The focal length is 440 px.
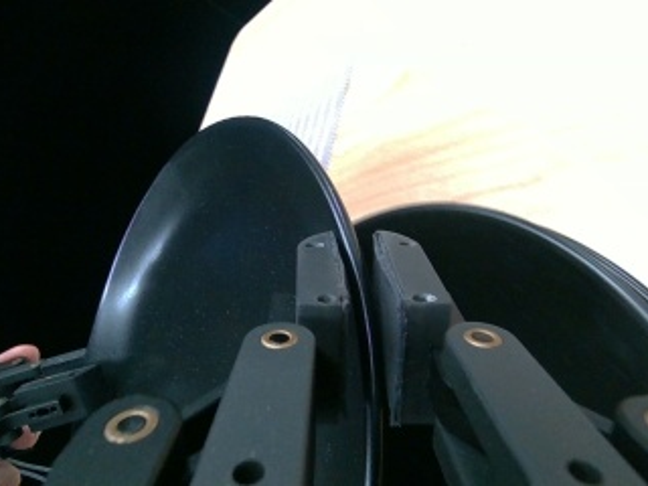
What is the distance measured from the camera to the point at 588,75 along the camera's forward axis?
0.179 metres

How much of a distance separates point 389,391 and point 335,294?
0.022 metres

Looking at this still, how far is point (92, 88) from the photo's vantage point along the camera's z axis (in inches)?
35.23

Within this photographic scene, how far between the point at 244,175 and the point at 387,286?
0.110 m

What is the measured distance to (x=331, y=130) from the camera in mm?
322

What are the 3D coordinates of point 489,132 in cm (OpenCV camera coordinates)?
(7.8, -5.2, 20.8)

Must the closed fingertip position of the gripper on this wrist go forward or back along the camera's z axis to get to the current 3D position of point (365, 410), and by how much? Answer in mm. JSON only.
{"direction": "back", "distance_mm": 25}

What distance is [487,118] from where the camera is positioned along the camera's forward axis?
21.2 cm

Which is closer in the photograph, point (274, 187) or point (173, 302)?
point (274, 187)

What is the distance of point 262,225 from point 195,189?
0.170ft

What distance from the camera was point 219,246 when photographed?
0.625ft

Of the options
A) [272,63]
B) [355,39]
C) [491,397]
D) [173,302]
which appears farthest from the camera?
[272,63]

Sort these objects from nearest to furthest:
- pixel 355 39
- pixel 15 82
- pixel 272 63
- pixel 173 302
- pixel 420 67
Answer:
pixel 173 302 → pixel 420 67 → pixel 355 39 → pixel 272 63 → pixel 15 82

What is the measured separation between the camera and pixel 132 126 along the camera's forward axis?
955 millimetres

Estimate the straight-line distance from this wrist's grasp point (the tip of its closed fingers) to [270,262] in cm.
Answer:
6.1

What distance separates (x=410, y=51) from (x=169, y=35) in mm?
825

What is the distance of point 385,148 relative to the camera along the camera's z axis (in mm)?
263

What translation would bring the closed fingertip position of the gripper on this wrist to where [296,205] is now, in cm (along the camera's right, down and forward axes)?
(-1.7, -1.9, 3.8)

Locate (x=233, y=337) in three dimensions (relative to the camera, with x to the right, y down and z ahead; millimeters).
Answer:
(-36, 38, 178)

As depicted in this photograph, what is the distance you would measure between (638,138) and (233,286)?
0.160m

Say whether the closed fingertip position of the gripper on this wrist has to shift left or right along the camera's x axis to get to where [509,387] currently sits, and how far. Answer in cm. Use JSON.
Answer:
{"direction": "right", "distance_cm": 1.6}

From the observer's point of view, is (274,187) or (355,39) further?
(355,39)

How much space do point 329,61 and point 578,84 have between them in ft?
0.749

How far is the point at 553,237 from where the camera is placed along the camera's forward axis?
12.5cm

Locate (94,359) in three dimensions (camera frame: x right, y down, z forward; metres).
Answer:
(-0.122, 0.062, 0.230)

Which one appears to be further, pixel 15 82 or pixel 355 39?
pixel 15 82

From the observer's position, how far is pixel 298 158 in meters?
0.141
